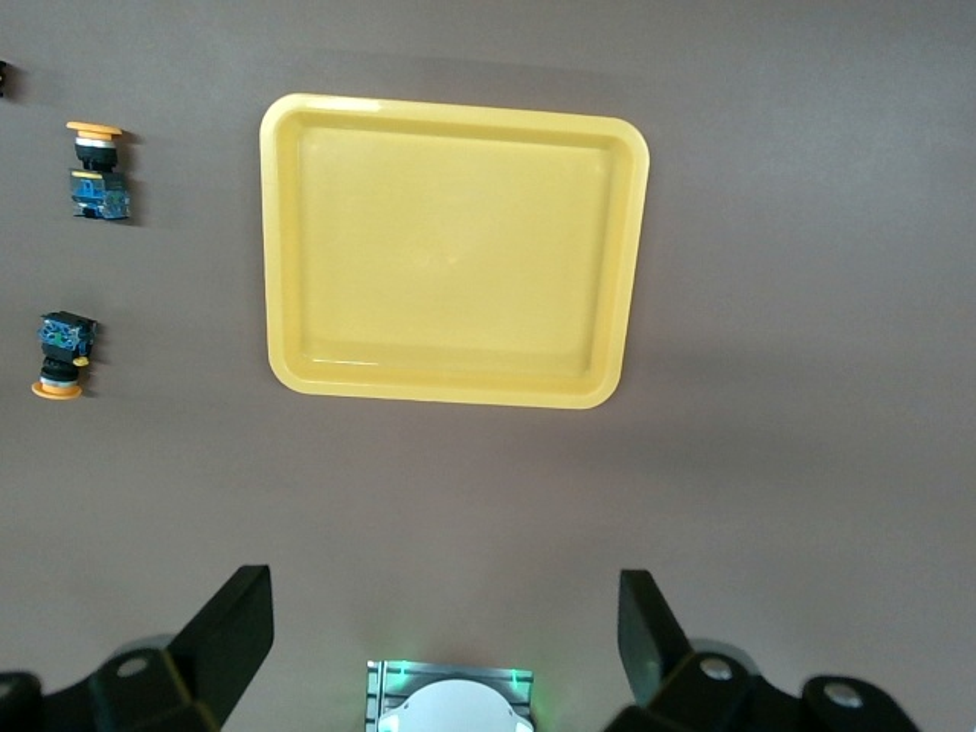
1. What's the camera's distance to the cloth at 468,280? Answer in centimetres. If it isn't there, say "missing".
missing
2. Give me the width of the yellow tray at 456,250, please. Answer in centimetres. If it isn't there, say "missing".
33.3 cm
